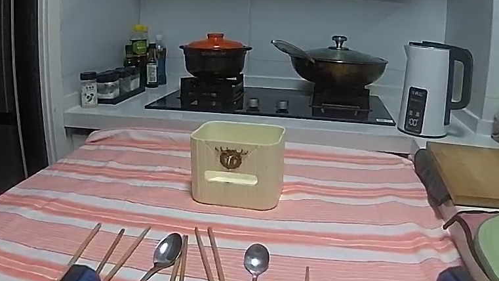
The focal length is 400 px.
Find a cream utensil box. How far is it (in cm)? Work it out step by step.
Pixel: (235, 159)
Edges: (191, 161), (282, 168)
Size in the image = √((282 − 191)² + (168 − 161)²) = 91 px
Physical size ≈ 16.4 cm
Distance from the camera = focal length × physical size ÷ size in the image = 400 × 16.4 ÷ 91 = 72.1 cm
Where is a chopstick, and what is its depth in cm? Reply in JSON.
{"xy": [209, 228], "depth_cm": 64.1}
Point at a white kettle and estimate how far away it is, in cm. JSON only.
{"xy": [428, 104], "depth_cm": 97.7}
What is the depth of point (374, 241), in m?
0.619
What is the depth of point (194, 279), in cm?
51.8
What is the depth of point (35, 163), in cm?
114.6
